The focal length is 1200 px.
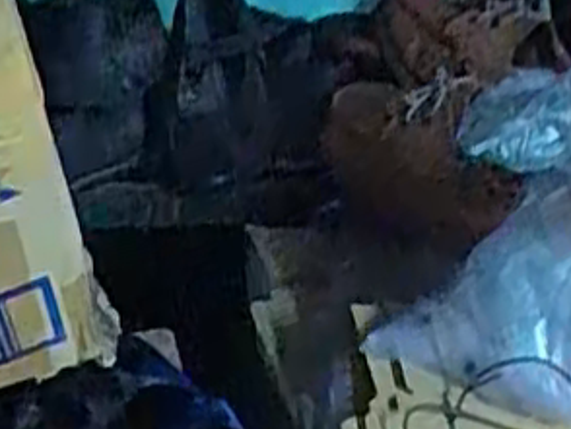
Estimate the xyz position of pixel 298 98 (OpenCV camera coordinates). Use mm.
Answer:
(9, -84, 875)

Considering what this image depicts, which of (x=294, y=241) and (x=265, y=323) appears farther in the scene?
(x=294, y=241)

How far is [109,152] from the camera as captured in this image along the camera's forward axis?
84.3 cm

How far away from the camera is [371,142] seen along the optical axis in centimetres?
79.0

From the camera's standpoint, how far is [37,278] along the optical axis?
0.445 meters

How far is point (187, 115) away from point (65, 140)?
0.354 ft

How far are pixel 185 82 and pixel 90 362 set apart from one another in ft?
1.401

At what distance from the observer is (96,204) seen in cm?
84.0

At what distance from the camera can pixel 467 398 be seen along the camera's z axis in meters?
0.560

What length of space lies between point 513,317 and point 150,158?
0.366 meters

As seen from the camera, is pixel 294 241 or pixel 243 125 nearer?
pixel 294 241

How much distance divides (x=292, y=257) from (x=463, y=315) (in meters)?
0.198

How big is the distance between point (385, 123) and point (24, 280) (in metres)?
0.375

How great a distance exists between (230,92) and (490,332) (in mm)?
383

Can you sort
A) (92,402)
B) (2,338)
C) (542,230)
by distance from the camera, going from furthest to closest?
(542,230), (92,402), (2,338)

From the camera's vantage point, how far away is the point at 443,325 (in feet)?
1.932

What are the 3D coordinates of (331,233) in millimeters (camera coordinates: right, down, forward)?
(29, 13, 774)

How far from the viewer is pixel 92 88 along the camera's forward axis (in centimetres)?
80.9

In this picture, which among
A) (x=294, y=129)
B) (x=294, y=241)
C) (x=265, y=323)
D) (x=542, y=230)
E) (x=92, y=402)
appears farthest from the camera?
(x=294, y=129)

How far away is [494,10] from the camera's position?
2.626ft

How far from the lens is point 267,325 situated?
2.317ft

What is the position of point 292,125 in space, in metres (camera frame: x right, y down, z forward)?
(0.005, -0.064, 0.869)

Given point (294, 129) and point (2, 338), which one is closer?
point (2, 338)
